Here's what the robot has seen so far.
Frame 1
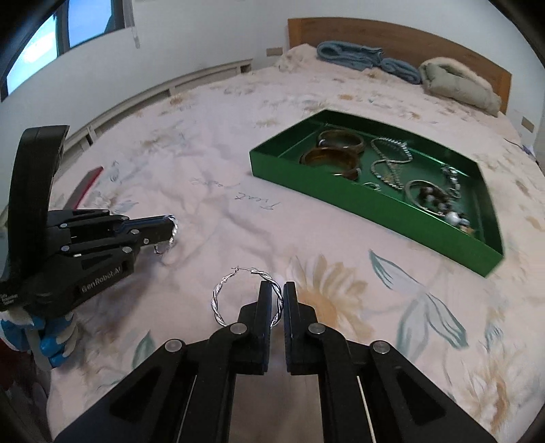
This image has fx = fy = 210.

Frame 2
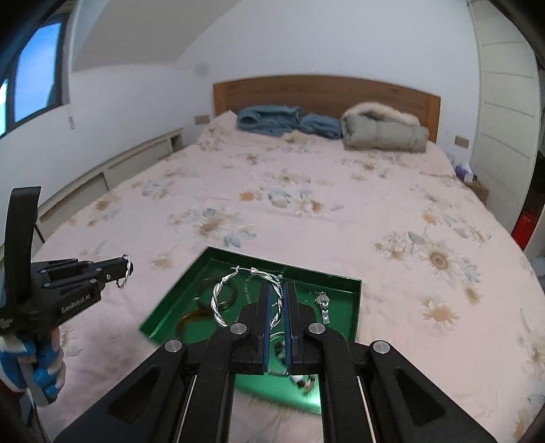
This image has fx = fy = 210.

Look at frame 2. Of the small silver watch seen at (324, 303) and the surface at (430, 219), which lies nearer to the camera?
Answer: The small silver watch seen at (324, 303)
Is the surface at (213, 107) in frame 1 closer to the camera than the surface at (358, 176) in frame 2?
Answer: Yes
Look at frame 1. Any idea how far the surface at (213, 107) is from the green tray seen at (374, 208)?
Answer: 56.7 cm
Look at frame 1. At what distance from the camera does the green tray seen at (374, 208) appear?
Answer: 17.7 cm
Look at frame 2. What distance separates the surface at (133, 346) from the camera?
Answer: 25.0 cm
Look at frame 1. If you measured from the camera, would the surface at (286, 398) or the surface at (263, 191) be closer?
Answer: The surface at (286, 398)
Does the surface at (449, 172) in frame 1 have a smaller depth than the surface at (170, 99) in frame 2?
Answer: Yes
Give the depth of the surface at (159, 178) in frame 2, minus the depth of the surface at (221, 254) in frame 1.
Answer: 67.2 cm
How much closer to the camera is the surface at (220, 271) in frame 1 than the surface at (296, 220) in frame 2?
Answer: 35.7 cm
